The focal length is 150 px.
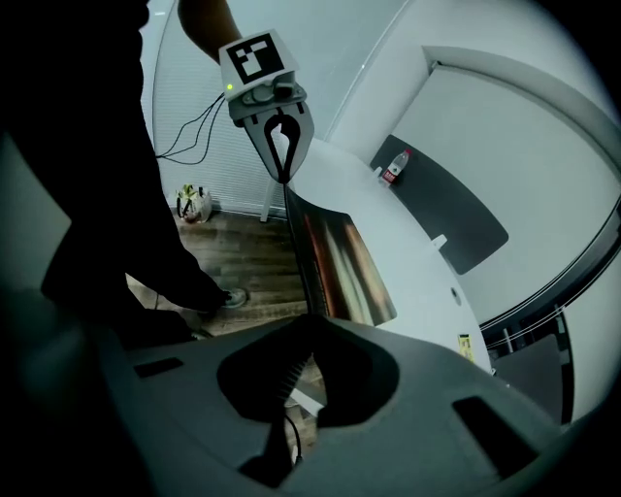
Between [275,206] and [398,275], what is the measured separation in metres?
1.222

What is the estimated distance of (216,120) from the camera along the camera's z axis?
621 mm

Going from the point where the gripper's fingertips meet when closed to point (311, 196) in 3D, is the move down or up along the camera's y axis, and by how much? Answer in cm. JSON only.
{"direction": "up", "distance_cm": 16.3}

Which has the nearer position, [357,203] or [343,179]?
[357,203]

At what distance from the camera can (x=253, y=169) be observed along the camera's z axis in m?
0.963

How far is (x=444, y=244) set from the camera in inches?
18.20

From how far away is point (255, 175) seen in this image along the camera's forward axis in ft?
3.297

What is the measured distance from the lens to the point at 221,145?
2.448ft

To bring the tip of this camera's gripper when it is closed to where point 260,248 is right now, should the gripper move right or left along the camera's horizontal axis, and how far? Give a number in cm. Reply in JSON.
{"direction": "left", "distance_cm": 40.5}

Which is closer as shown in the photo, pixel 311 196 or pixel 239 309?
pixel 311 196

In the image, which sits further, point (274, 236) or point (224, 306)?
point (274, 236)

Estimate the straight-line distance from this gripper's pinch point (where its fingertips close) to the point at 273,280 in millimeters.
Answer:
956

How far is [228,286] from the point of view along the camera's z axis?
84.1cm

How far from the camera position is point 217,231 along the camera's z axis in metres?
1.023

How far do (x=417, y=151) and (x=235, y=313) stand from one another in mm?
1325

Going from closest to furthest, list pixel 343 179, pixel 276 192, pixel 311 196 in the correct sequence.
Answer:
pixel 311 196 → pixel 343 179 → pixel 276 192

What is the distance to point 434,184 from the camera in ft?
1.629

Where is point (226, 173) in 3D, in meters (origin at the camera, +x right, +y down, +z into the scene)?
(-0.622, -0.513, 0.905)

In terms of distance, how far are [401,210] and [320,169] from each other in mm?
389

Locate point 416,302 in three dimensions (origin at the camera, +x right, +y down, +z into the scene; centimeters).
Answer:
(21.1, 11.8, 24.8)

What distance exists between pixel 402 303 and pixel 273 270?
3.068 feet

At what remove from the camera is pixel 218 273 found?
86.1 cm

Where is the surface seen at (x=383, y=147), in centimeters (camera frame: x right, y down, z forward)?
(43.2, -59.1, 73.9)

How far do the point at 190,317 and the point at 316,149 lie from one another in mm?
1160

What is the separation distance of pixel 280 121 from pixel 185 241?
1.102m

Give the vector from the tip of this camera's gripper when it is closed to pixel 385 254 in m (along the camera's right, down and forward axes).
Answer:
(0.169, -0.029, 0.197)

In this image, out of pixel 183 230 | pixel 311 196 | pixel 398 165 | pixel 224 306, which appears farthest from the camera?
pixel 183 230
